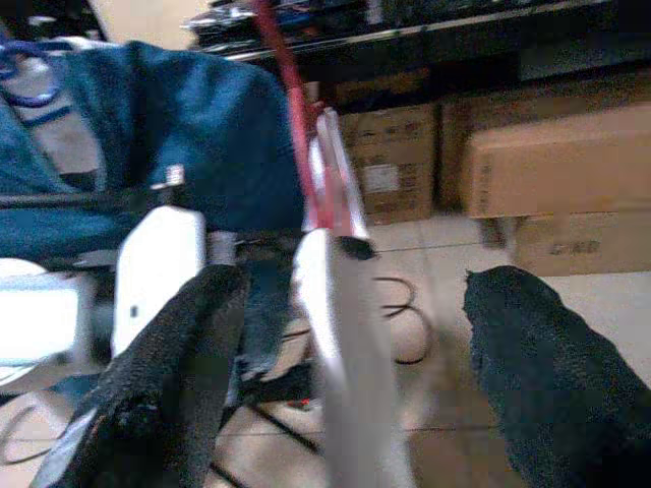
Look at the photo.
What's the distance to point 189,21 from the camera position (mm)? Tell me briefly.

826 millimeters from the camera.

What's the distance to point 93,304 from the camera position (mm)? Tell me briefly.

181 millimeters from the camera.

What's the distance to point 421,147 from the camera position (mm)? Tell me briefly.

1081 millimeters from the camera.

What's the distance to point 389,165 from the camera position (mm)? Tell me briefly.

1124 millimeters from the camera.

What's the distance to point 598,84 from the camera position (mm)? Tell me briefly.

883 millimeters from the camera.

What's the distance to point 544,394 from the camera position (mm)? Tell me briefly.

67 millimeters from the camera.

How far is point 465,15 from where the picture was taken (mm)? Answer in a sentence.

The camera is 646 millimeters from point 465,15.

